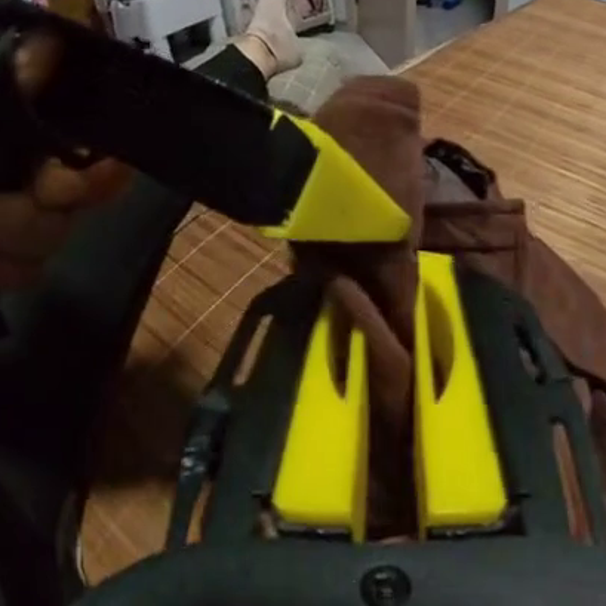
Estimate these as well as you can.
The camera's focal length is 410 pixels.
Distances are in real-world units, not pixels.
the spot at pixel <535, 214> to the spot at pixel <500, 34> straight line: 27in.
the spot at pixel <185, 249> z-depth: 20in.
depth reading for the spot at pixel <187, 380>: 15in.
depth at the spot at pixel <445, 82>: 26in.
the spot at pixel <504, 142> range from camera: 21in.
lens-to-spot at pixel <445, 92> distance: 25in.
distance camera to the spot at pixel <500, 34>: 32in.
